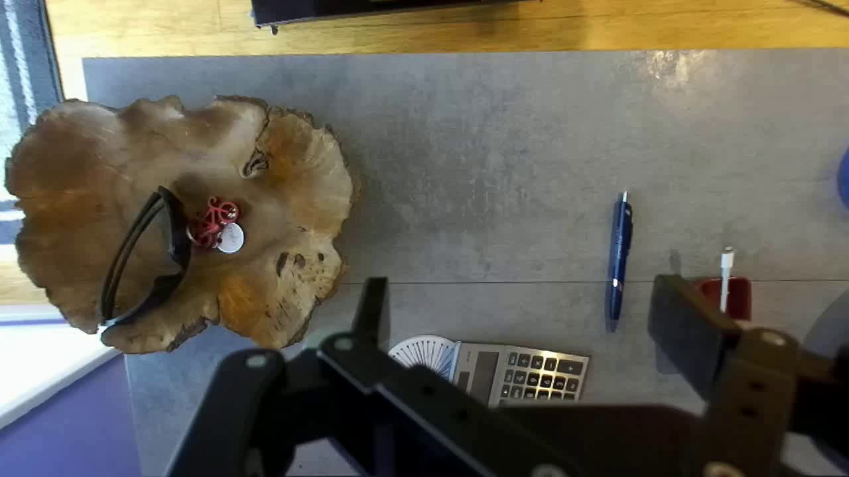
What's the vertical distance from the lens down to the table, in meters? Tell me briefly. The camera is at 0.476 m.
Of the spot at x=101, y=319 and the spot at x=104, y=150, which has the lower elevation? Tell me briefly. It's the spot at x=104, y=150.
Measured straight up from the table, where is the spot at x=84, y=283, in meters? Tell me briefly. It's 0.040 m up.
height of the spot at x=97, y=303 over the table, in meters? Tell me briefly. It's 0.046 m up.
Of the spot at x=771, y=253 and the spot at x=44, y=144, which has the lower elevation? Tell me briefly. The spot at x=771, y=253 is lower.
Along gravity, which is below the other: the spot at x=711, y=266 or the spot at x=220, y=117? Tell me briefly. It's the spot at x=711, y=266.
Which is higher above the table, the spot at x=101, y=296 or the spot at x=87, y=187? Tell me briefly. The spot at x=101, y=296 is higher.
